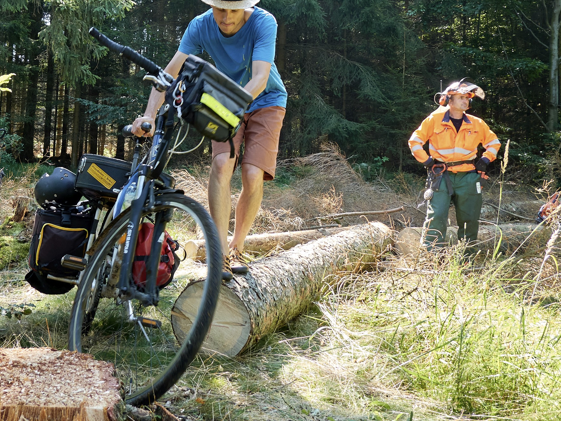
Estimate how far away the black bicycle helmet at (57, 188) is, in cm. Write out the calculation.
Edges: (34, 195), (82, 195)
Actual size ≈ 29.3 cm
Apparent size = 82 - 34 = 48 px
Focal length ≈ 510 px
Depth = focal length · actual size / apparent size = 510 · 29.3 / 48 = 311.3 cm
